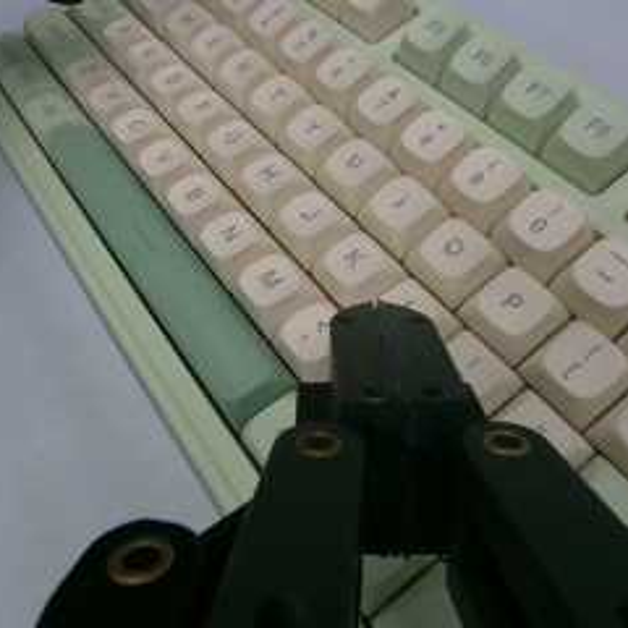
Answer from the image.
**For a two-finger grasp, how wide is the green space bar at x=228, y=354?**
1.7 centimetres

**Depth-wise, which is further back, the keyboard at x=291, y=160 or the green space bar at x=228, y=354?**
The keyboard

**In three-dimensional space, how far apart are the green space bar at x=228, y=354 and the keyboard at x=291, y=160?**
6.4 centimetres

